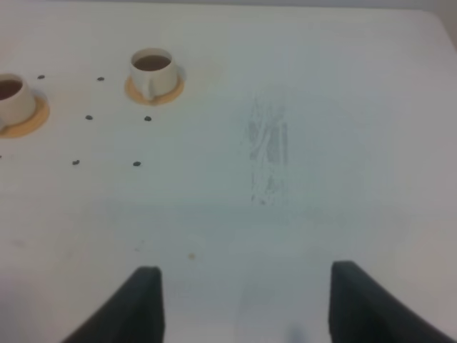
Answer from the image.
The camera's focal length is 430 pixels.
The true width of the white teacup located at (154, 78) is 5 cm.
